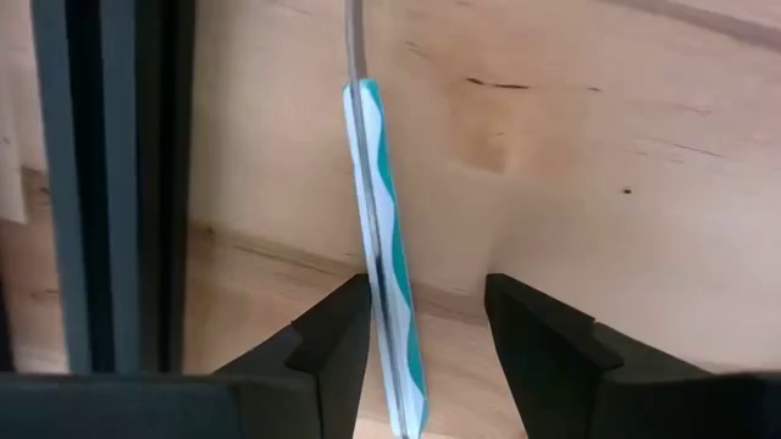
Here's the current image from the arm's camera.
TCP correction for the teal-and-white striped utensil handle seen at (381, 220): left 13 millimetres / up 22 millimetres
